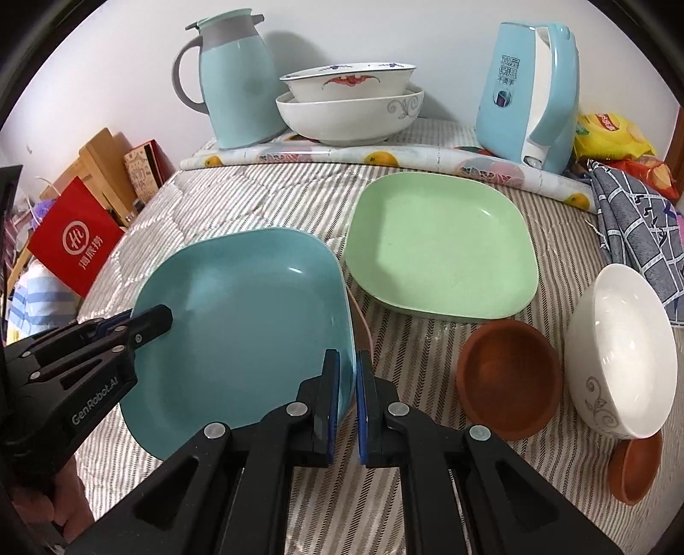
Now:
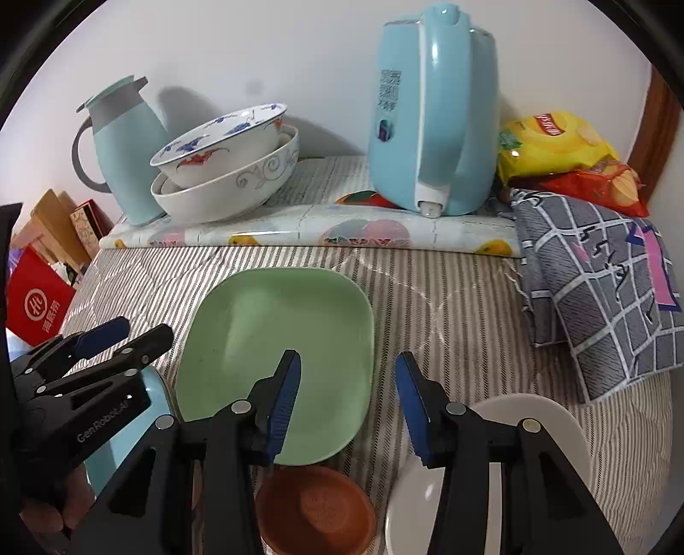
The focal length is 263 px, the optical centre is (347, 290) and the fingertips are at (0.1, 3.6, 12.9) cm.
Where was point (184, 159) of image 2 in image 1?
[337, 76]
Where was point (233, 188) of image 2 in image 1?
[382, 112]
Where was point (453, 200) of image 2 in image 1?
[547, 161]
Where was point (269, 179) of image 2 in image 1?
[409, 114]
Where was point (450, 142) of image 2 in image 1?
[563, 112]
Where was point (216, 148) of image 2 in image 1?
[370, 75]
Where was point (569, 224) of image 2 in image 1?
[628, 189]
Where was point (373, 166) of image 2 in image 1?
[484, 126]
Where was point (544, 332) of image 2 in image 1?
[619, 260]
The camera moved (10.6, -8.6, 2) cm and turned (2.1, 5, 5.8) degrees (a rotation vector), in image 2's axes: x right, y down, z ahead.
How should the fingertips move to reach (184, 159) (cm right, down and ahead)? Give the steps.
In image 1: (337, 76)
Lens distortion: too large to triangulate
Estimated depth ≈ 19.2 cm
Right of the camera ≈ -15.6 cm
Down from the camera ≈ -12.5 cm
From the fingertips = (right, down, depth) - fingertips = (-15.6, -12.5, 19.2) - (0.1, 3.6, 12.9) = (-15.7, -16.1, 6.3) cm
Between the fingers? no
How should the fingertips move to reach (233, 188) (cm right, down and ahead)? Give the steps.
In image 1: (382, 112)
Lens distortion: too large to triangulate
Estimated depth ≈ 22.0 cm
Right of the camera ≈ -10.8 cm
Down from the camera ≈ -9.7 cm
From the fingertips = (right, down, depth) - fingertips = (-10.8, -9.7, 22.0) - (0.1, 3.6, 12.9) = (-10.9, -13.3, 9.1) cm
Between the fingers? no
